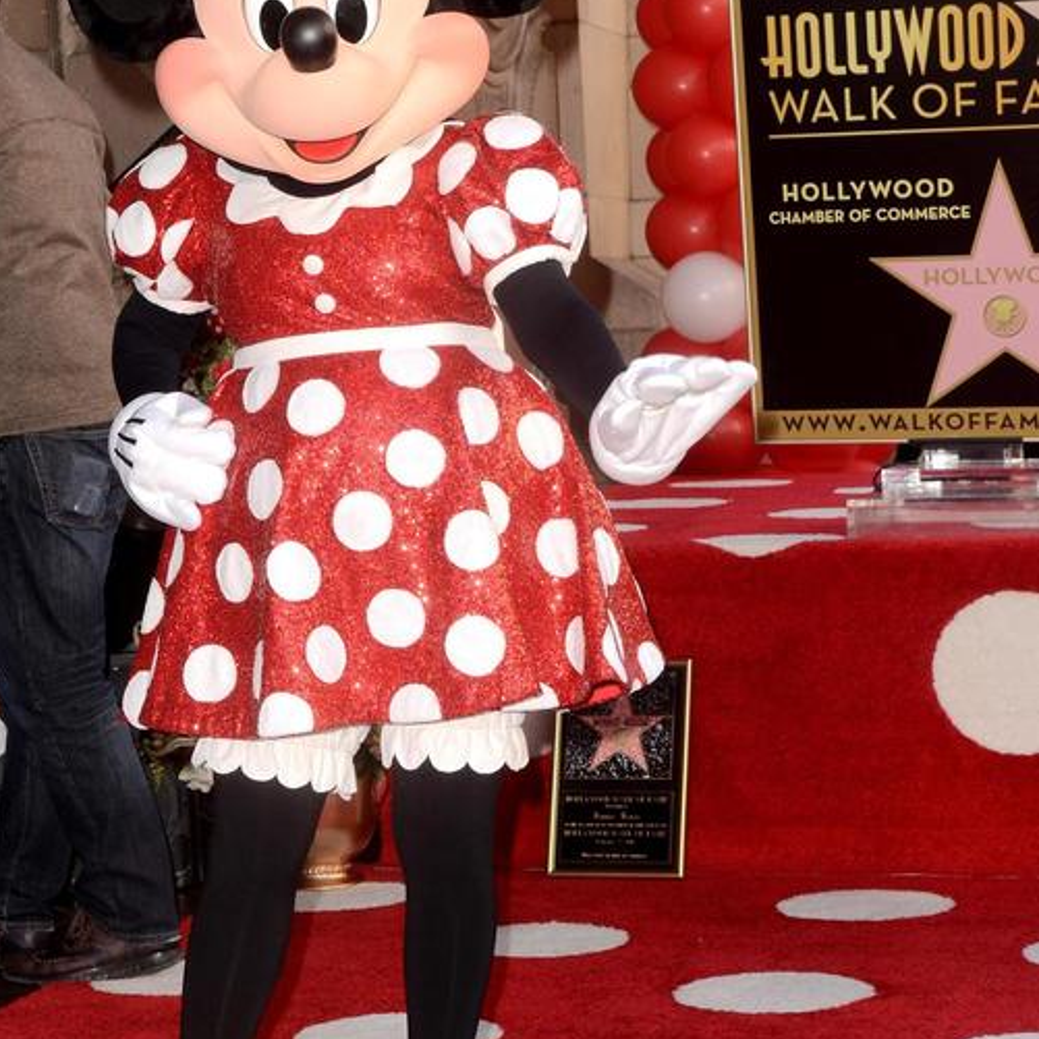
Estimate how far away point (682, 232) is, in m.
5.539
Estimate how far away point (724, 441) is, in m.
5.117
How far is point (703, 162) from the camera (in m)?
5.469
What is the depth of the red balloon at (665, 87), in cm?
553.1
